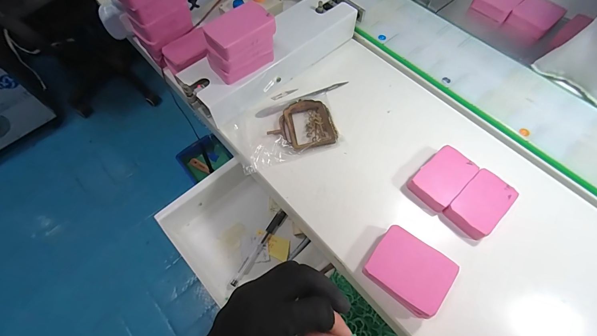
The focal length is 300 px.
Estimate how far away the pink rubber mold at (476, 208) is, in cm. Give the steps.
Endpoints: (504, 181), (461, 230)
Actual size ~ 7.1 cm
Size in the image = sqrt((504 - 461)**2 + (230 - 181)**2) = 65 px
Distance from the camera = focal length * actual size / size in the image = 300 * 7.1 / 65 = 32.8 cm
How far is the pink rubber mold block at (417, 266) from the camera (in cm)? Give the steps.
Endpoints: (374, 248), (446, 295)
Actual size ~ 8.3 cm
Size in the image = sqrt((446 - 374)**2 + (295 - 248)**2) = 86 px
Distance from the camera = focal length * actual size / size in the image = 300 * 8.3 / 86 = 29.0 cm
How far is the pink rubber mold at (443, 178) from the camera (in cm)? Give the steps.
Endpoints: (462, 154), (422, 201)
Actual size ~ 7.0 cm
Size in the image = sqrt((462 - 422)**2 + (201 - 154)**2) = 62 px
Distance from the camera = focal length * actual size / size in the image = 300 * 7.0 / 62 = 33.9 cm
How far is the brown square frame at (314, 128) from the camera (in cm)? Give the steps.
Endpoints: (266, 132), (338, 132)
Actual size ~ 9.0 cm
Size in the image = 338 - 266 = 72 px
Distance from the camera = focal length * actual size / size in the image = 300 * 9.0 / 72 = 37.5 cm
